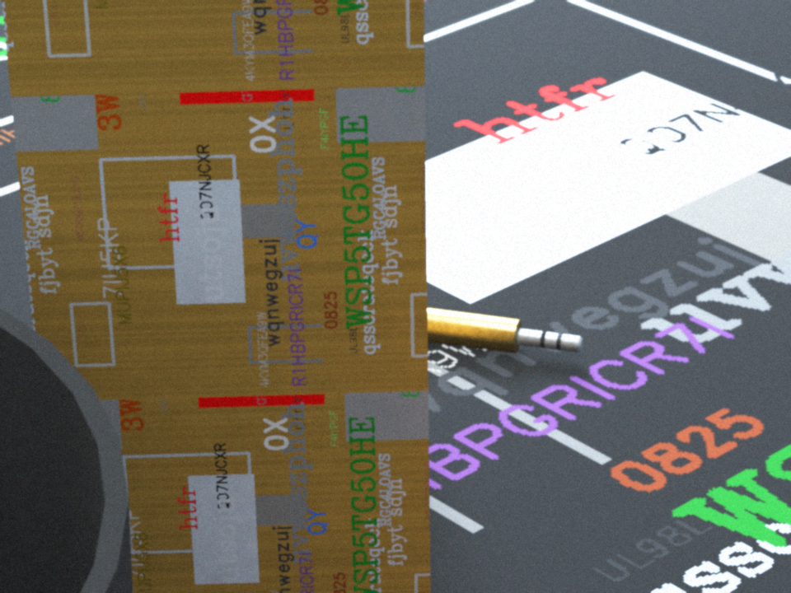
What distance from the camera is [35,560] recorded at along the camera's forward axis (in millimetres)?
390

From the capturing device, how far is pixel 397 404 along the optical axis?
428 millimetres

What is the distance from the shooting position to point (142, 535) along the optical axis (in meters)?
0.439

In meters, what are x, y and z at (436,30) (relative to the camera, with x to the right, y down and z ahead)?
(0.011, -0.073, 0.710)

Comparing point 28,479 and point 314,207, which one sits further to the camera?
point 314,207

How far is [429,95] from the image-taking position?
67.3 centimetres

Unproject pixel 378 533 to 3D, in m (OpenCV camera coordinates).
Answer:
(-0.003, 0.040, 0.440)

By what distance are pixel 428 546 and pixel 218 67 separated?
0.311 ft

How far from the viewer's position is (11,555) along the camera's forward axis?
1.298ft

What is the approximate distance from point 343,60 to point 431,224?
0.698 ft

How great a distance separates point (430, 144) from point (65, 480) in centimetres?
28.9

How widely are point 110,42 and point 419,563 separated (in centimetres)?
10.8

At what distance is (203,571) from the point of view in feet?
1.452

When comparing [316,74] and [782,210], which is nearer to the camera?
[316,74]

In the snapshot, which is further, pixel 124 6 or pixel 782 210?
pixel 782 210

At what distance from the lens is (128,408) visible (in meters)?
0.427

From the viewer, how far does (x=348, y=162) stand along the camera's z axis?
0.406 metres
